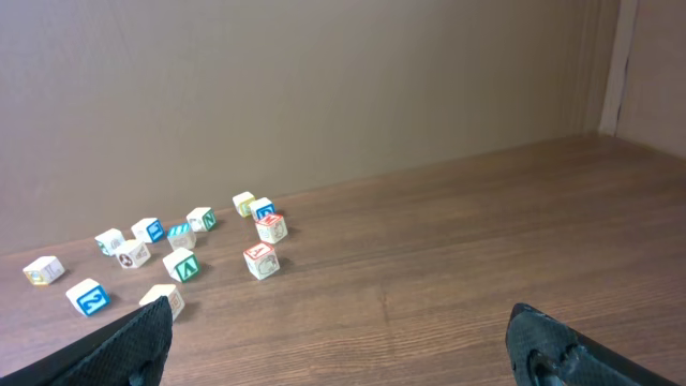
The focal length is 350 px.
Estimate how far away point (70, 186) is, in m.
0.595
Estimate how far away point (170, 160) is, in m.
0.595
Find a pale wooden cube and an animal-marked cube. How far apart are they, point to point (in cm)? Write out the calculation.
Pale wooden cube: at (132, 252), depth ~ 49.9 cm
Animal-marked cube: at (44, 269), depth ~ 50.5 cm
Gap across the image ~ 13.6 cm
Depth gap = 50.5 - 49.9 = 0.6 cm
Straight-line distance = sqrt(gap across the image**2 + depth gap**2) = sqrt(13.6**2 + 0.6**2) = 13.6 cm
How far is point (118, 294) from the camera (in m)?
0.455
